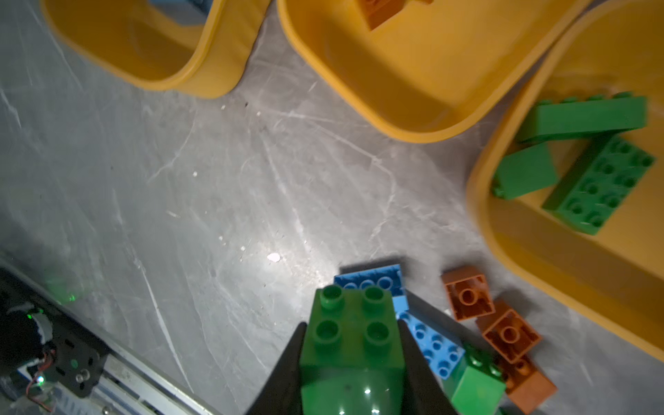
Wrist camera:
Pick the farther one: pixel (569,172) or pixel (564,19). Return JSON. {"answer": "pixel (569,172)"}
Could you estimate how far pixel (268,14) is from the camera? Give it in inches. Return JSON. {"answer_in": 8.7}
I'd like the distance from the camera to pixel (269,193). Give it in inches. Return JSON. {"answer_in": 9.3}
